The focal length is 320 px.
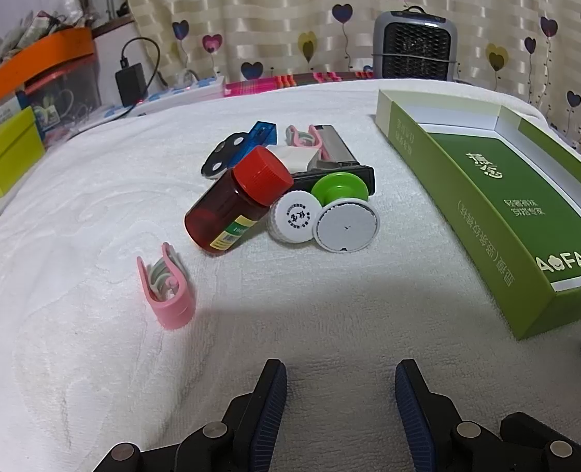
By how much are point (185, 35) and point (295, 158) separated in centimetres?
57.5

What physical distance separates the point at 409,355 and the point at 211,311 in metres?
0.09

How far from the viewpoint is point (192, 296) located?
0.15 metres

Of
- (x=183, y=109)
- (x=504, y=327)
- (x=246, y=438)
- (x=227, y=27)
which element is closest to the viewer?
(x=246, y=438)

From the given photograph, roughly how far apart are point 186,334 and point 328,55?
662 mm

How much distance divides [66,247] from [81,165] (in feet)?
0.53

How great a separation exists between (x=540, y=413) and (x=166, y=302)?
170 mm

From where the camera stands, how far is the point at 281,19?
0.58 metres

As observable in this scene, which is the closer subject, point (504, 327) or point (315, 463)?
point (315, 463)

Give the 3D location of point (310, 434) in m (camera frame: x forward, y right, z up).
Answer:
(0.099, 0.005, -0.071)

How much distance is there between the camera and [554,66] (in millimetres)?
589

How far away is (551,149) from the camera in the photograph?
20.9 cm

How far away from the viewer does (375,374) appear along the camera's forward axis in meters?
0.11

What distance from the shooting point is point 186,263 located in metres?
0.17

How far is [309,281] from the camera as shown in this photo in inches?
6.07

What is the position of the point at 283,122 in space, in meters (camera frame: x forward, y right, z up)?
(0.305, -0.009, 0.114)

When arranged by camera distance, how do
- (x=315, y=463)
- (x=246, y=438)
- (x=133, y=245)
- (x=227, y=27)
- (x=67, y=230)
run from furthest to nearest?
1. (x=227, y=27)
2. (x=67, y=230)
3. (x=133, y=245)
4. (x=315, y=463)
5. (x=246, y=438)

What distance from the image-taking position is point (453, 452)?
0.06m

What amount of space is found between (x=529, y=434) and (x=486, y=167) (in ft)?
0.71

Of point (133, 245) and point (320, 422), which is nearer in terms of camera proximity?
point (320, 422)

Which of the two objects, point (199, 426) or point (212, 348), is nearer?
point (199, 426)

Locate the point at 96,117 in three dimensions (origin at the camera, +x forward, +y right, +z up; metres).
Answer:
(0.461, -0.347, 0.219)

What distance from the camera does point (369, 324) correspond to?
13.2 cm
